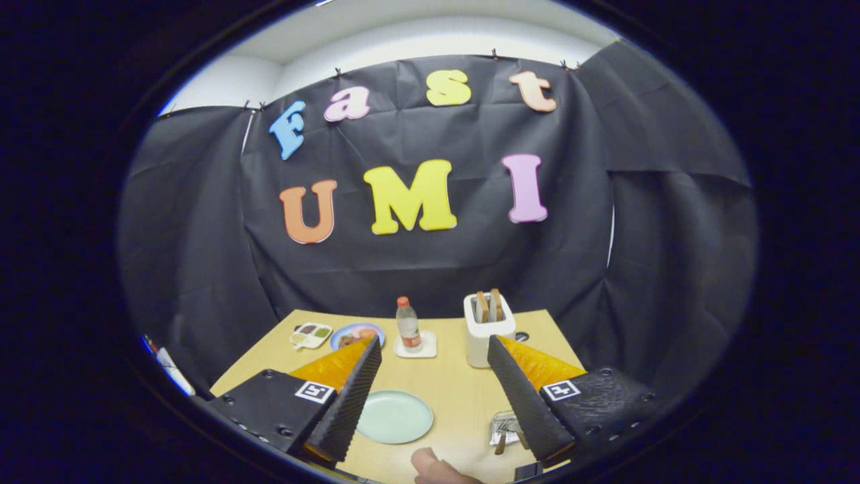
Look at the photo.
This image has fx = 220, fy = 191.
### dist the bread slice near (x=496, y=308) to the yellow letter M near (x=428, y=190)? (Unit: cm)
approx 56.0 centimeters

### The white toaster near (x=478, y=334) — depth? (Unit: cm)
That's 47.2 centimeters.

